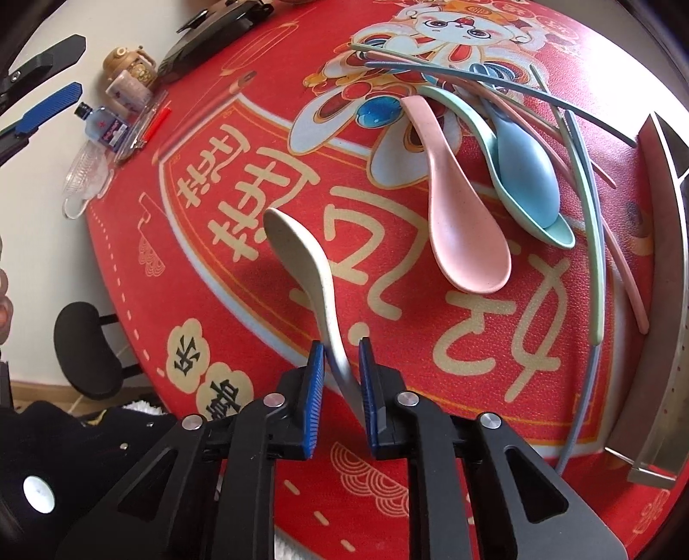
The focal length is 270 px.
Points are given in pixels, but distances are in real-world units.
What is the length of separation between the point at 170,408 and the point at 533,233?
0.879 ft

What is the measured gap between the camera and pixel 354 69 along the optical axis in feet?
0.608

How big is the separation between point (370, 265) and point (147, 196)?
0.924 feet

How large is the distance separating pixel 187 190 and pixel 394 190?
0.192m

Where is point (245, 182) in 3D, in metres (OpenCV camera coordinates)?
(-0.073, -0.080, 0.187)

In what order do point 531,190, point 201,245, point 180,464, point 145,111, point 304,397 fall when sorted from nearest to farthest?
1. point 180,464
2. point 304,397
3. point 531,190
4. point 201,245
5. point 145,111

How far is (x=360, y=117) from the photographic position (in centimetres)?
16.8

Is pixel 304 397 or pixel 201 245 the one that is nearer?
pixel 304 397

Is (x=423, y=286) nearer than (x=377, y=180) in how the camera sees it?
Yes

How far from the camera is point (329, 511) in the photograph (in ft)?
0.384

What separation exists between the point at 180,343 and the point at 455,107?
0.825 ft

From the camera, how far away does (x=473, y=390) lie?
0.112m

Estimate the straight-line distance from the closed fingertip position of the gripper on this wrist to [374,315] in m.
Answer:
0.028

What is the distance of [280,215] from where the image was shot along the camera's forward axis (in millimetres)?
131

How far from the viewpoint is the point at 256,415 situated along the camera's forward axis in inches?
2.71

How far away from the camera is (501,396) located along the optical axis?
0.350 ft

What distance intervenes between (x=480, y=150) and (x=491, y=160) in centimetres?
3.0

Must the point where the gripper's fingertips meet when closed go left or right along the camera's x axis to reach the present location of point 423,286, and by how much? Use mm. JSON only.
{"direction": "right", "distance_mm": 41}

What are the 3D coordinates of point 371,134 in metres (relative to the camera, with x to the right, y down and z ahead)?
(0.022, -0.104, 0.161)

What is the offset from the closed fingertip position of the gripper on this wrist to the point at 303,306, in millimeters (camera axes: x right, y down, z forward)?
(-22, -25, 20)

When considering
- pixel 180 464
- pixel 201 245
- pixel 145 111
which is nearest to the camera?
pixel 180 464

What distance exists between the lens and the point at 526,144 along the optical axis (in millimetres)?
105

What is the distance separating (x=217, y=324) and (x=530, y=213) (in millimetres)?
198

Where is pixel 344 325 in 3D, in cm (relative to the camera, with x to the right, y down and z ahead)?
(0.2, 2.1, 14.0)

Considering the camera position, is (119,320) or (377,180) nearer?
(377,180)

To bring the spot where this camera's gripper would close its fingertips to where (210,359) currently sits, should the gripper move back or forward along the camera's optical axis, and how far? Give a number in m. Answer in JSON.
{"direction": "forward", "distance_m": 0.033}

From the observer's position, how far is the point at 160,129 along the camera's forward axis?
0.949ft
